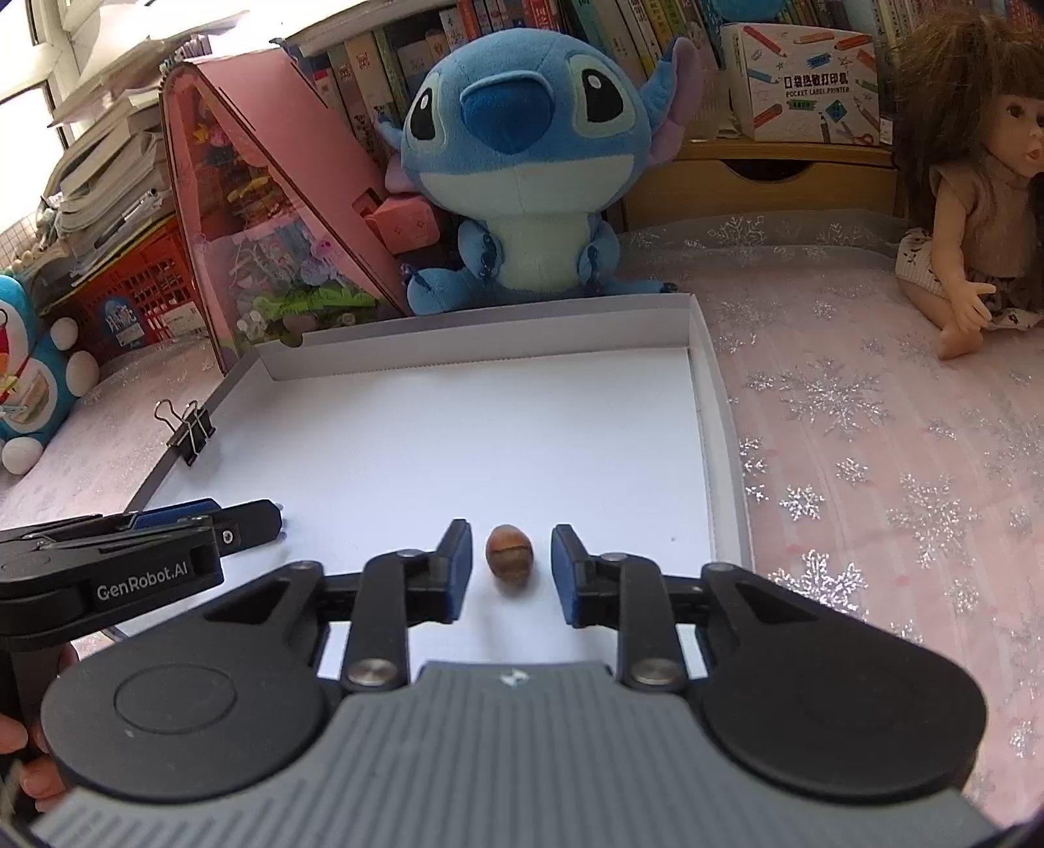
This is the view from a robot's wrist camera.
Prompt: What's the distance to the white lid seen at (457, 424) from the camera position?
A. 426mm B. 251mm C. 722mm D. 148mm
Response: B

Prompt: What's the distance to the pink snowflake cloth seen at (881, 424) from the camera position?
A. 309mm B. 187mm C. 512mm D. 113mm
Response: B

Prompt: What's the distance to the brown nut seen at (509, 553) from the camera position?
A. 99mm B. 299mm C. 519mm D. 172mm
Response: D

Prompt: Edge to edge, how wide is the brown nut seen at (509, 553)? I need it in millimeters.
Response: 17mm

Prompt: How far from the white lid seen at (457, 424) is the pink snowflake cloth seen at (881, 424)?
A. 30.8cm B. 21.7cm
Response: B

